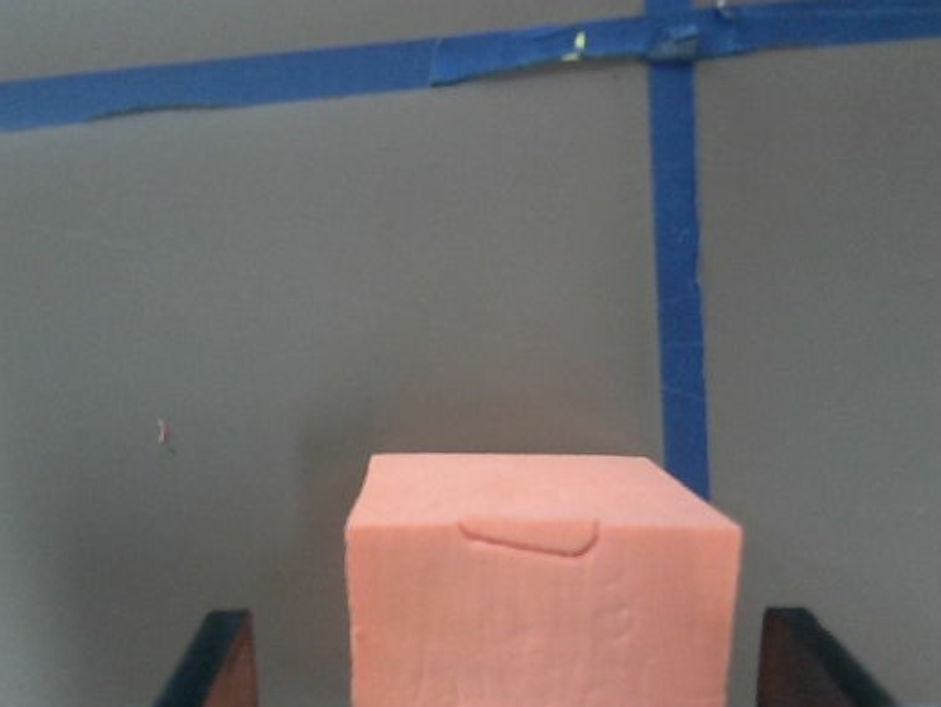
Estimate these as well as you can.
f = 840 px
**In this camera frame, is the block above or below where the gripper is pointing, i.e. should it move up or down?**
up

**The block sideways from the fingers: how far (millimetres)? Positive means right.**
5

